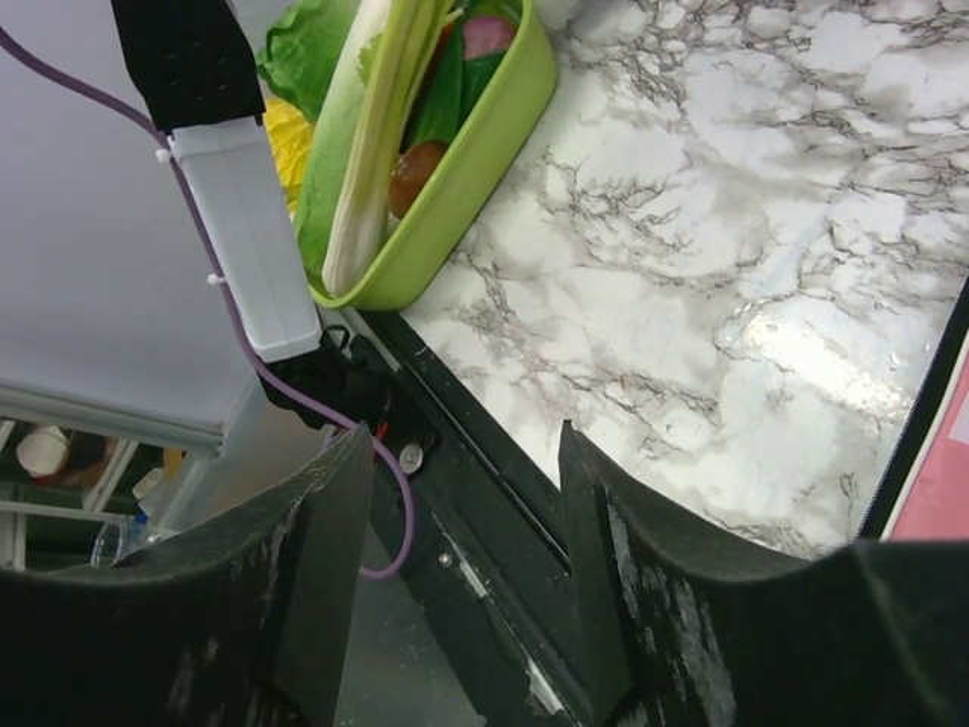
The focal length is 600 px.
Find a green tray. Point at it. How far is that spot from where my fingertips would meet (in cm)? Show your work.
Where the fingertips would meet: at (464, 445), depth ≈ 14.9 cm
Green tray: at (512, 102), depth ≈ 53.0 cm
Ahead = object depth − fingertip depth = 53.0 − 14.9 = 38.1 cm
Right of the fingertips ≈ 2.8 cm
Down from the fingertips ≈ -25.6 cm
Distance = √(ahead² + right² + down²) = √(38.1² + 2.8² + (-25.6)²) = 46.0 cm
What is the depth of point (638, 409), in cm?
41.3
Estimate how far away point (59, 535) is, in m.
2.333
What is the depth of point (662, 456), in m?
0.390
